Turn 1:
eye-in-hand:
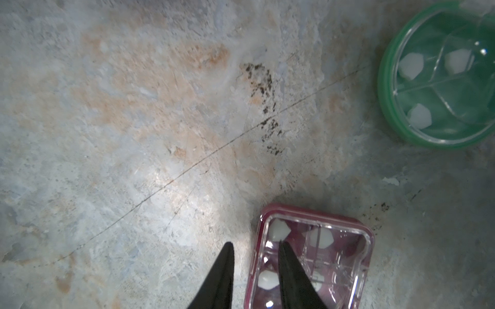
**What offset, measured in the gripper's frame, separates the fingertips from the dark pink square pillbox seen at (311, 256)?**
37 mm to the right, 14 mm down, 8 mm forward

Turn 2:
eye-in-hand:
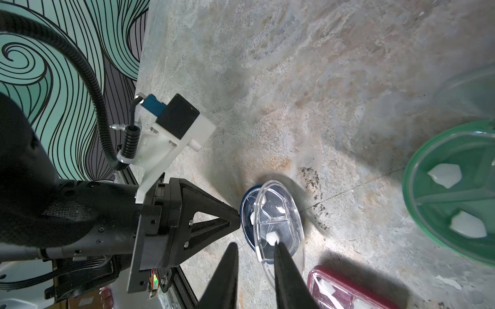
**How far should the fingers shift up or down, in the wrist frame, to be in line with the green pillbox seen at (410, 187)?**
19 mm up

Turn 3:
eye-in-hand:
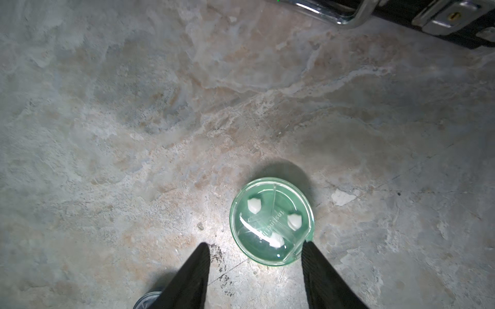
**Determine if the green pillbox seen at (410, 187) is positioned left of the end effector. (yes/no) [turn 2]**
no

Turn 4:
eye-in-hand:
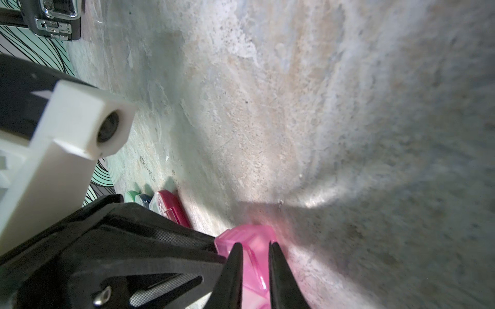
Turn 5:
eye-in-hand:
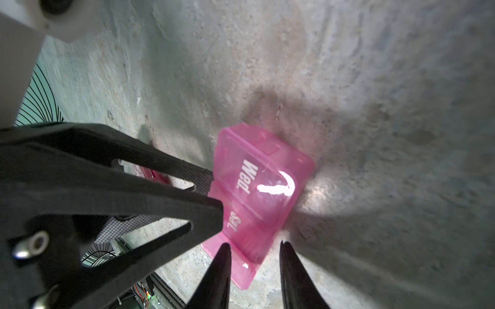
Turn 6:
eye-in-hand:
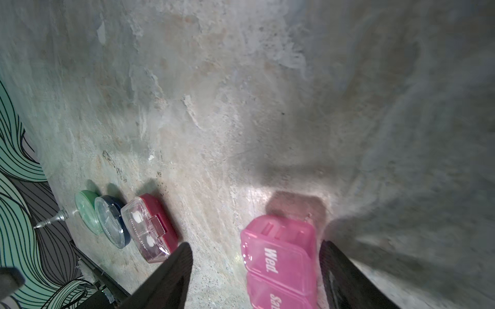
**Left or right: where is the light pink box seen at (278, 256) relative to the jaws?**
right

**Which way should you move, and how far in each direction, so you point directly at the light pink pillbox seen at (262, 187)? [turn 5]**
5 mm to the right, 42 mm up

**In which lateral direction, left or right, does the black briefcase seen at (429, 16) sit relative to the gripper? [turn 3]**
right

